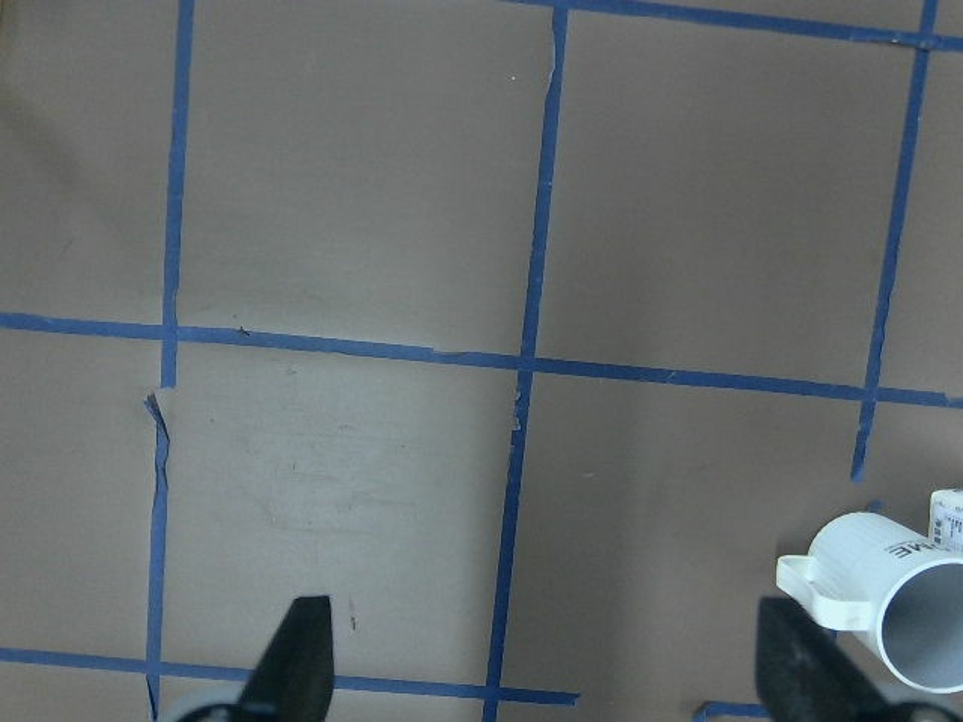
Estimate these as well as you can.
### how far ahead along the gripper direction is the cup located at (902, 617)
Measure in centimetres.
29.4 centimetres or so.

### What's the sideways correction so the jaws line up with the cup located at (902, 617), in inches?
Roughly 10.4 inches to the right.

